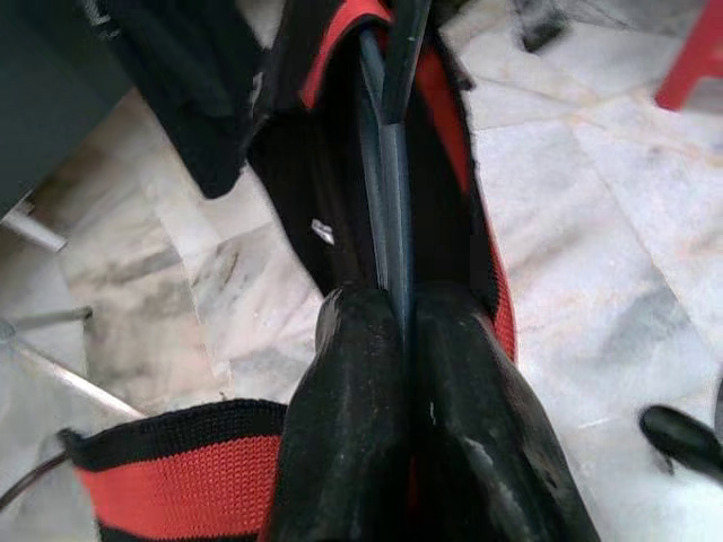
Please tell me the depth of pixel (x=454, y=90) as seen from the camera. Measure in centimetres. 11.7 cm.
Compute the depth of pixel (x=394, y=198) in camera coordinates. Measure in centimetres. 8.9 cm.
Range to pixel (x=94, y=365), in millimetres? 1110 mm.
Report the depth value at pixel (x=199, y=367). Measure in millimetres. 1016 mm.
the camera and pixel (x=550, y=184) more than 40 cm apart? Yes.
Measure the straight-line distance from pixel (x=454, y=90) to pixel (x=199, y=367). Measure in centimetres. 101.7 cm.
